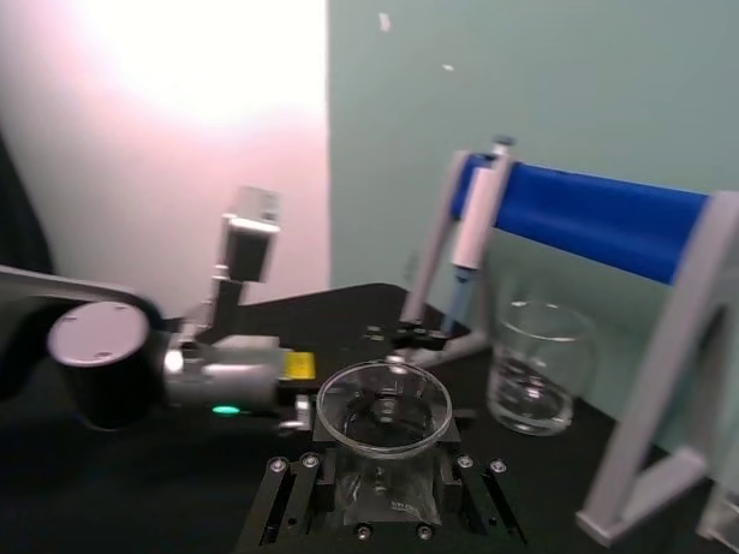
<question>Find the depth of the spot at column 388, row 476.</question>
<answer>That's 15.0 cm.</answer>
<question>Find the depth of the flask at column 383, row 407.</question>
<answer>That's 17.6 cm.</answer>
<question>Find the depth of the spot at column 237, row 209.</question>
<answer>That's 25.1 cm.</answer>
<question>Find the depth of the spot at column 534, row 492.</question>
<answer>That's 42.2 cm.</answer>
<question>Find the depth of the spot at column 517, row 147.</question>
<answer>That's 59.1 cm.</answer>
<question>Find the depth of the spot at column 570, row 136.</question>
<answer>That's 52.3 cm.</answer>
